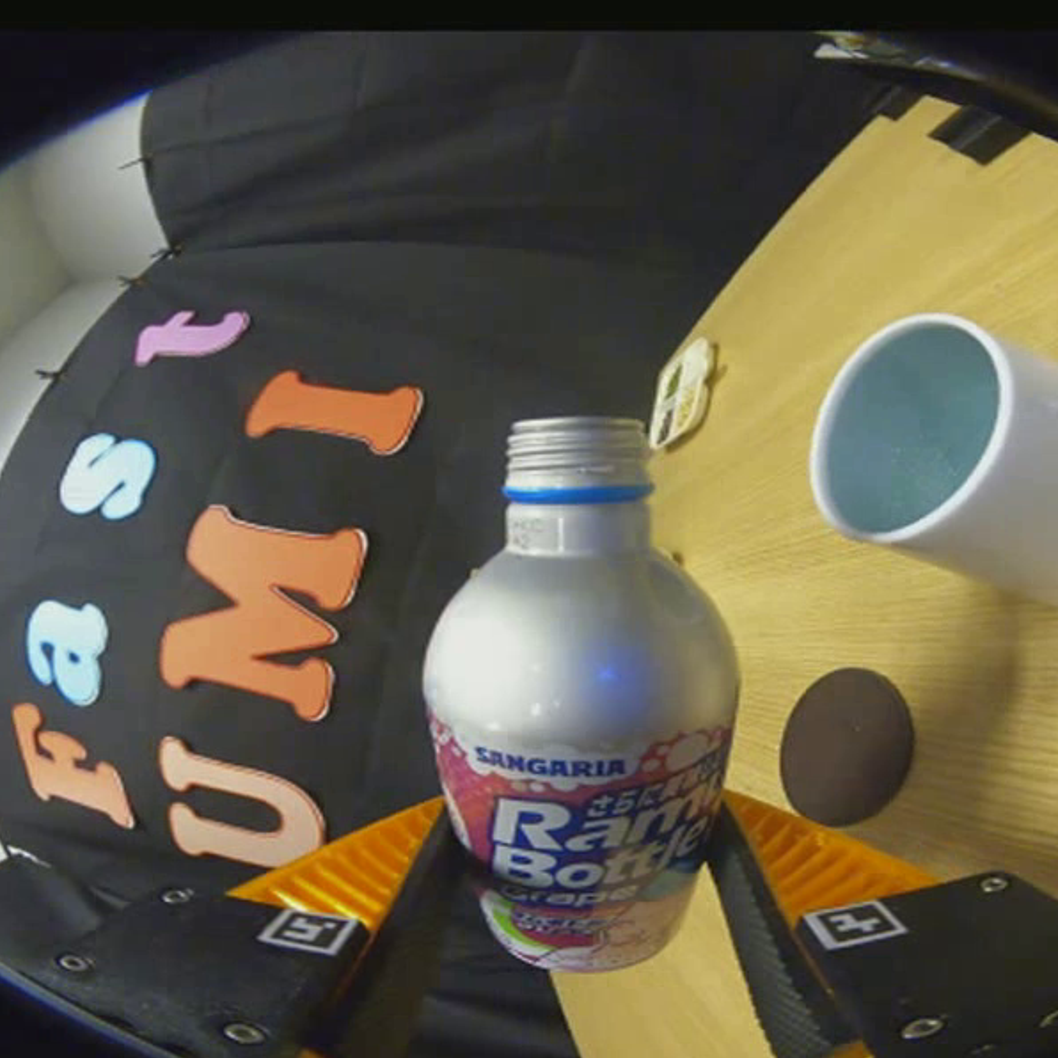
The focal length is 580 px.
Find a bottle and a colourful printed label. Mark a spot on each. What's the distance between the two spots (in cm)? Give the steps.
Bottle: pixel (577, 657), depth ≈ 9.1 cm
Colourful printed label: pixel (577, 826), depth ≈ 9.8 cm
Difference across the image ≈ 3.7 cm
Depth difference = 9.8 − 9.1 = 0.7 cm
Straight-line distance = √(difference across the image² + depth difference²) = √(3.7² + 0.7²) = 3.8 cm
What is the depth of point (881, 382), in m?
0.099
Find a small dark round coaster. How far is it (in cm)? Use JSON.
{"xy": [845, 746], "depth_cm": 18.8}
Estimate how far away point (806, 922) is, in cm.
6.9
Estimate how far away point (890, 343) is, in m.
0.090
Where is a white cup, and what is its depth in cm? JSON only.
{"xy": [996, 465], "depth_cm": 6.4}
